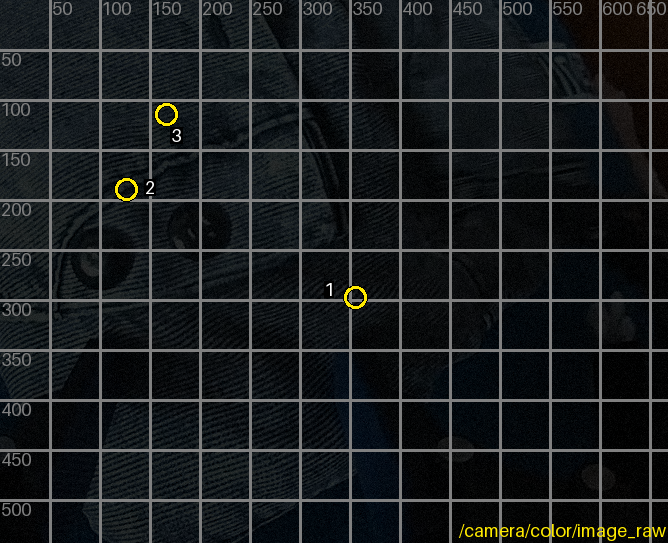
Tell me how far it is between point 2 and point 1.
6.3cm.

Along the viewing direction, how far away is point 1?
13.2cm.

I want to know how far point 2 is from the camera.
10.8cm.

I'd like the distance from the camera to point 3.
11.4cm.

